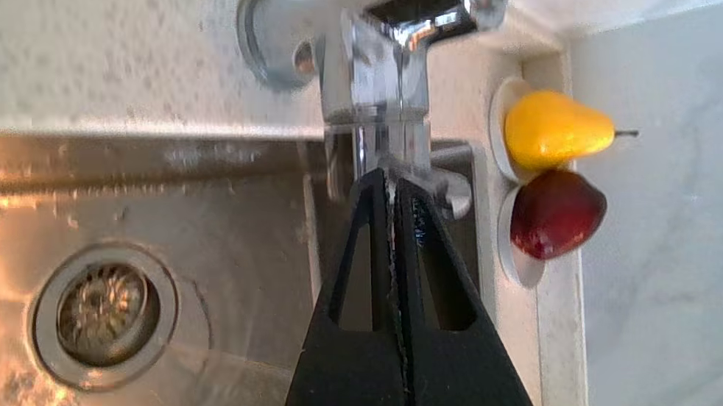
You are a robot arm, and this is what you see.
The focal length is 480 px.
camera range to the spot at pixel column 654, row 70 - 48.3 centimeters.
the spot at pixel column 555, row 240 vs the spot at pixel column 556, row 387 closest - The spot at pixel column 555, row 240.
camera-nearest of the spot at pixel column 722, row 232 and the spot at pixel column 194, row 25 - The spot at pixel column 194, row 25.
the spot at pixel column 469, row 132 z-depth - 43.4 centimeters.
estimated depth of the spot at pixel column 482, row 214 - 47.4 centimeters.
